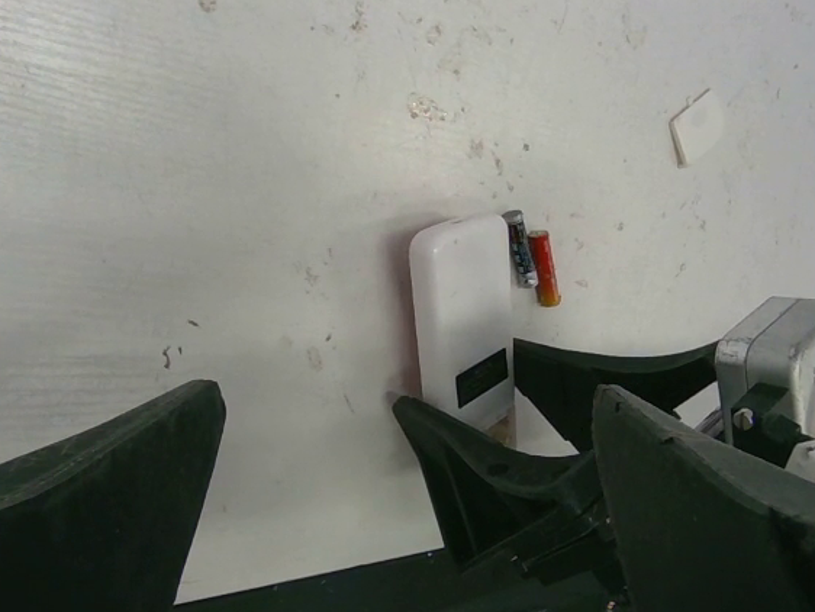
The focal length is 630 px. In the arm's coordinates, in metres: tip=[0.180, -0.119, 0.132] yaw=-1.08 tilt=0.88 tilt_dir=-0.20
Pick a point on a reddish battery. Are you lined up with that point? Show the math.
Reddish battery: at (540, 240)
Spot straight below the gripper: (223, 299)
Offset right in the image ≈ 0.166 m
Offset up in the image ≈ 0.012 m
Image right, in the arm's axes = (cos(yaw), sin(yaw)) = (cos(-1.08), sin(-1.08)) = (0.471, -0.882)
Image up, in the arm's axes = (-sin(yaw), cos(yaw)) = (0.882, 0.471)
Move = offset right × image right + offset up × image up = 0.166 × (0.471, -0.882) + 0.012 × (0.882, 0.471) = (0.089, -0.141) m
Target = tip + move = (0.180, -0.119) + (0.089, -0.141) = (0.269, -0.260) m
Distance to move = √(0.089² + (-0.141)²) = 0.167 m
Lined up (within 0.02 m)? 0.167 ≥ 0.02, so no
